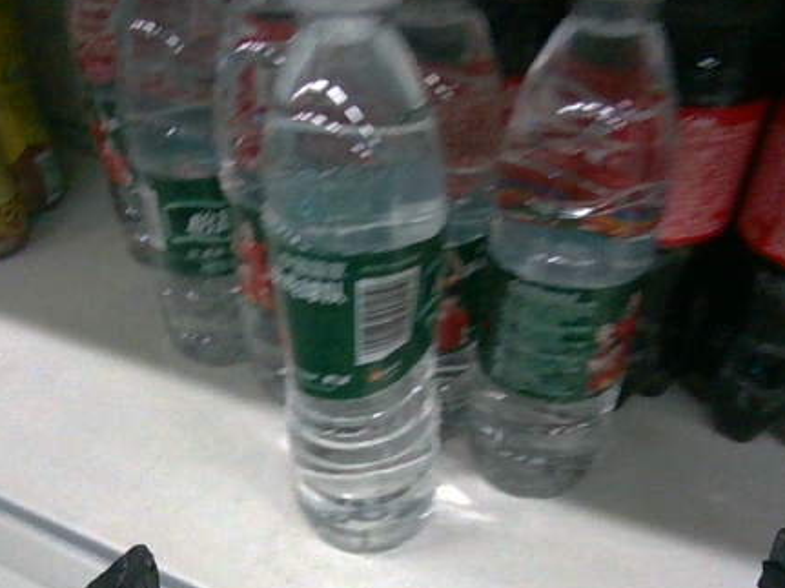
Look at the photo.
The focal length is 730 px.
Edge to edge, the green wrap label @ (359,310) spans 52 millimeters.
